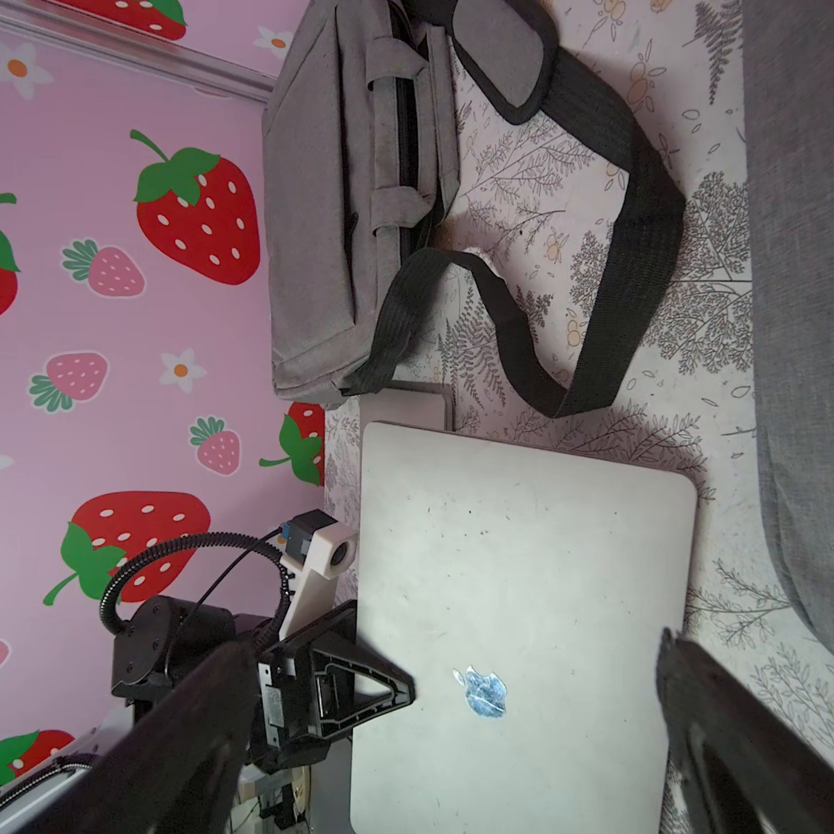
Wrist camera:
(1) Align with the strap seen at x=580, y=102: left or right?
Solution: Pretty sure it's right.
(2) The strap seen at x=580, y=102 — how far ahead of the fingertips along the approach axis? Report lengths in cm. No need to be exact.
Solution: The strap seen at x=580, y=102: 28 centimetres.
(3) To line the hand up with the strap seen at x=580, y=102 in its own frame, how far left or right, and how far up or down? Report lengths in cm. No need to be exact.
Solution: The gripper should go 8 centimetres to the right and 12 centimetres up.
